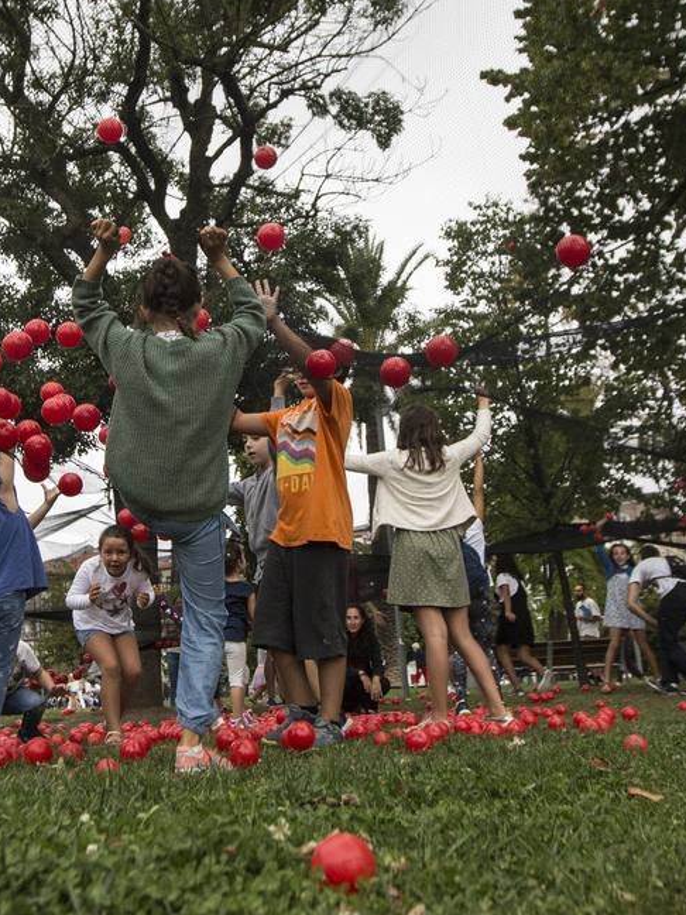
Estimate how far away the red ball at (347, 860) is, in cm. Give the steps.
Endpoints: (311, 860), (376, 860)
Physical span ≈ 13.6 cm
Span in pixels = 376 - 311 = 65 px
Focal length ≈ 1170 px
Distance = focal length × physical span / span in pixels = 1170 × 13.6 / 65 = 244.8 cm
